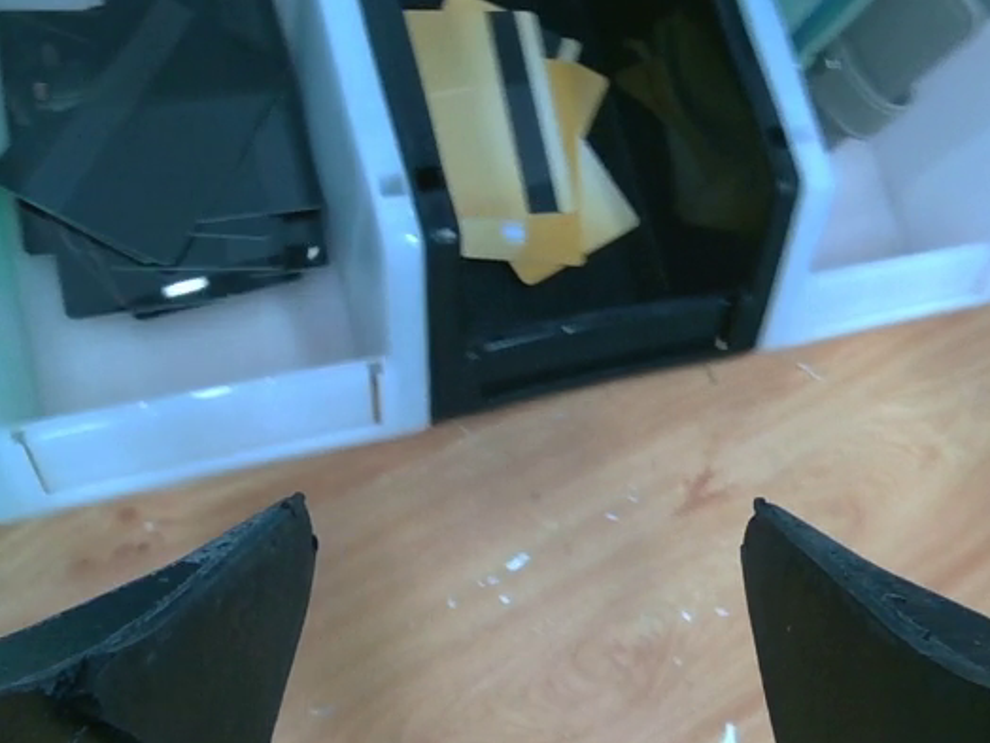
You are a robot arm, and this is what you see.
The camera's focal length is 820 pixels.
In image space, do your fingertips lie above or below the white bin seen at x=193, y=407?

below

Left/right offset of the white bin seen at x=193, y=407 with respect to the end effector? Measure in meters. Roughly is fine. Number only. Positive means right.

-0.09

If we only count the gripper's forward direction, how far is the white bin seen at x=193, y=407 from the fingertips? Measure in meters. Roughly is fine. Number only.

0.06

